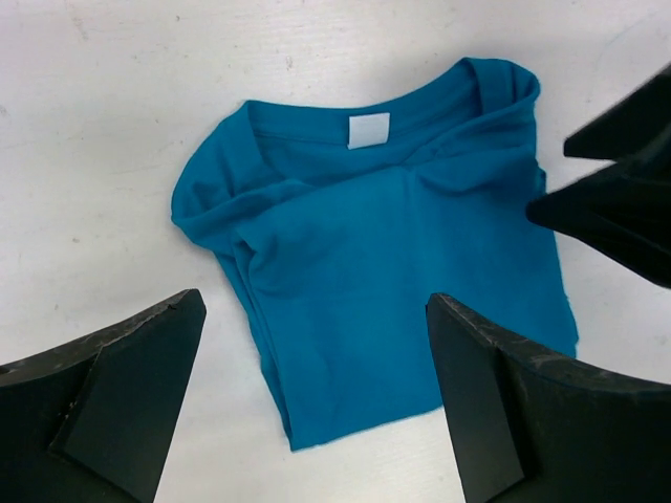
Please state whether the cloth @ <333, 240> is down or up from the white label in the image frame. down
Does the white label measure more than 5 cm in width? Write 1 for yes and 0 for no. 0
